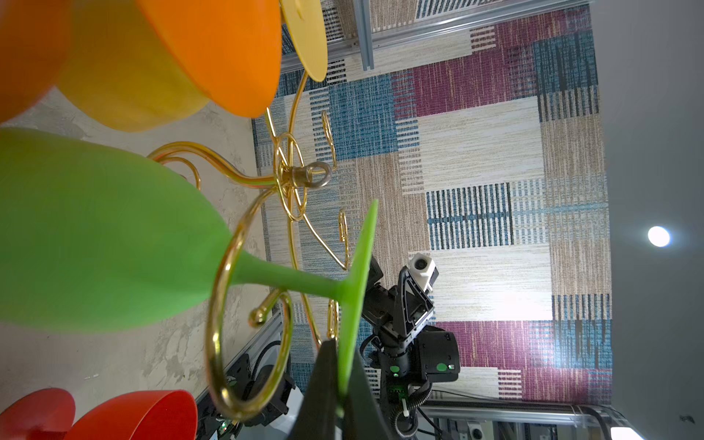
* **nearer to lens (the spot at (598, 240) / the spot at (395, 330)):** The spot at (395, 330)
* **the spot at (607, 292) range from camera:** 63.6 cm
* **the spot at (319, 282) depth value:** 8.4 cm
* **greater camera distance (the spot at (242, 385), the spot at (145, 349)):** The spot at (242, 385)
* **camera depth of the spot at (523, 163):** 65.4 cm
* **distance the spot at (598, 240) to the spot at (523, 163):** 25.6 cm
